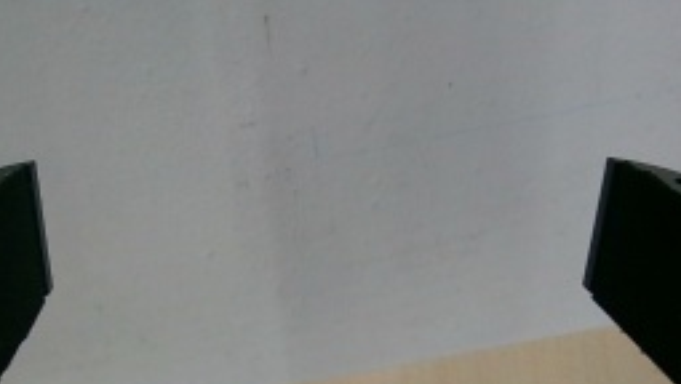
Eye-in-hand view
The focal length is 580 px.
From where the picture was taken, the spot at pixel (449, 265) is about 11.8 in away.
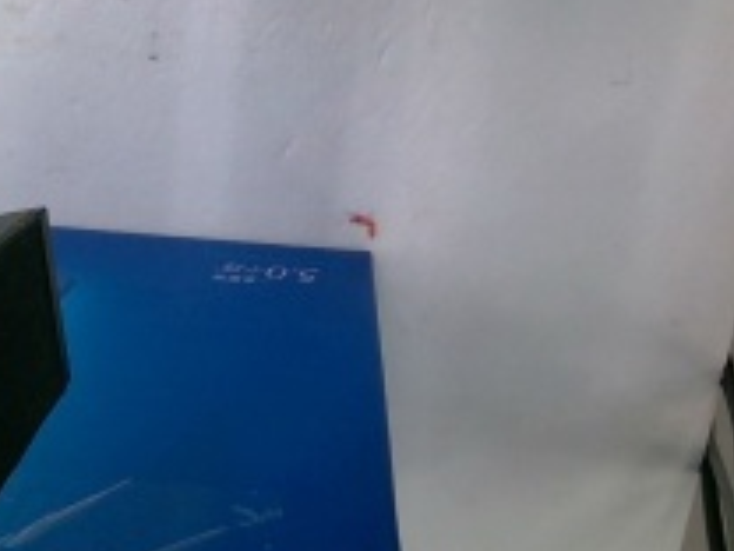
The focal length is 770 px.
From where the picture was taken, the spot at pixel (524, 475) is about 12.6 in away.
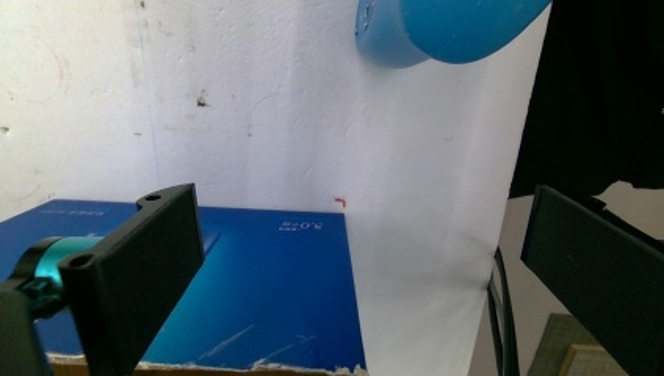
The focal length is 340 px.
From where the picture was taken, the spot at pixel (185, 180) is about 11.1 in away.
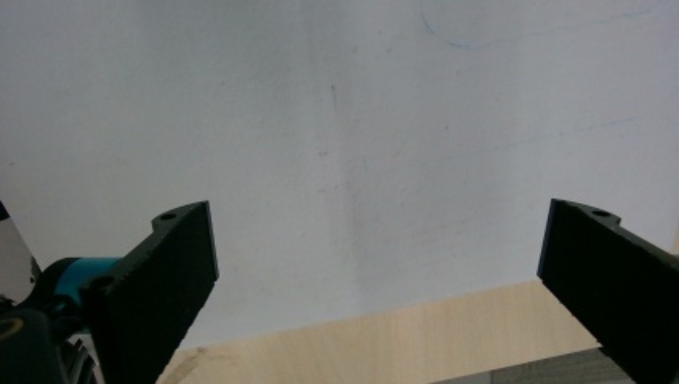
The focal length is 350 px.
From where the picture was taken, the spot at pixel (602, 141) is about 10.3 in away.
